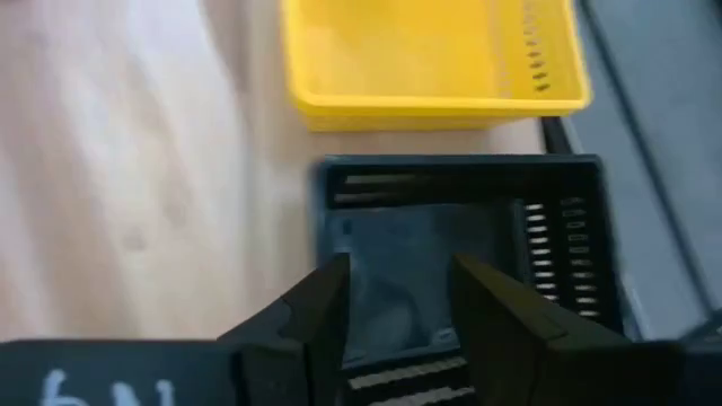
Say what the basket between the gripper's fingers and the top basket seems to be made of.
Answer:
Plastic
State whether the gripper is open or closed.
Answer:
The gripper is open.
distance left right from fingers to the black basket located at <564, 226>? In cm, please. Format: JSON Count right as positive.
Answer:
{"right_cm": 11.6}
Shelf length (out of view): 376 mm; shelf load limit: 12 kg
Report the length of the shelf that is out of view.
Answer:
The shelf is 376 mm long.
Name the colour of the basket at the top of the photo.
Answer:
Yellow
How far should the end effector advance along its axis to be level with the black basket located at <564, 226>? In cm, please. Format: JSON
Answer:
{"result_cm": 11.5}
